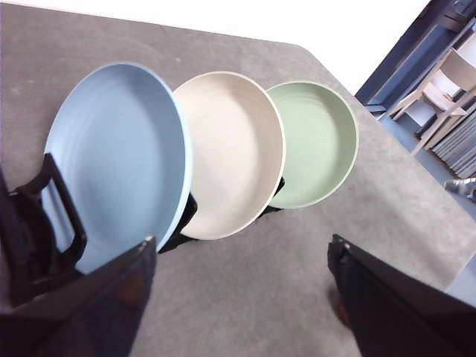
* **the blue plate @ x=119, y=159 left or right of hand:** Left.
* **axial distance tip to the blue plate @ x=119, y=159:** 0.227 metres.
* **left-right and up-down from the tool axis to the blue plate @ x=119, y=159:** 0.131 metres to the left; 0.034 metres down.
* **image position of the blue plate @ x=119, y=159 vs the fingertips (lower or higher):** Higher.
